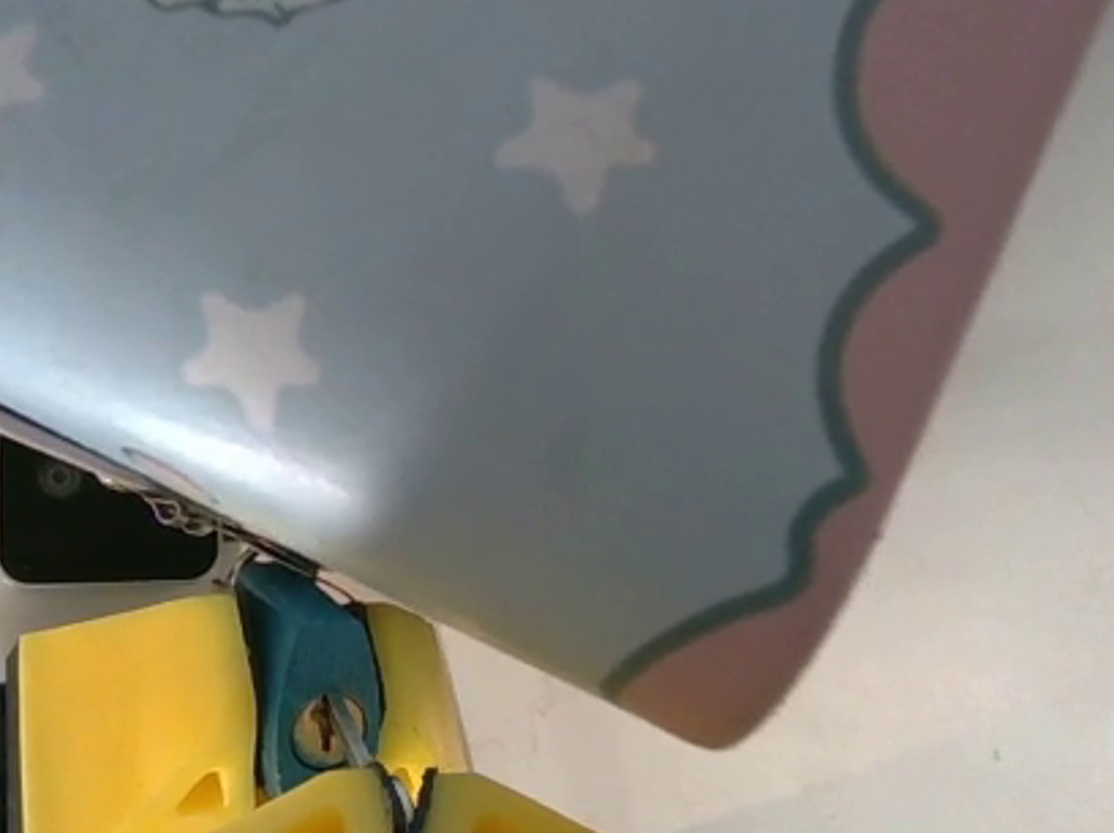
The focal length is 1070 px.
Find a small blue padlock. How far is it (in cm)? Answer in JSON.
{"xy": [306, 681], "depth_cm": 10.9}
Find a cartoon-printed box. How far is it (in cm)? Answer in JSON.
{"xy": [434, 151], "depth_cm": 5.7}
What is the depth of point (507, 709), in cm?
58.1
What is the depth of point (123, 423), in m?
0.066
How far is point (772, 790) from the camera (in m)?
0.306
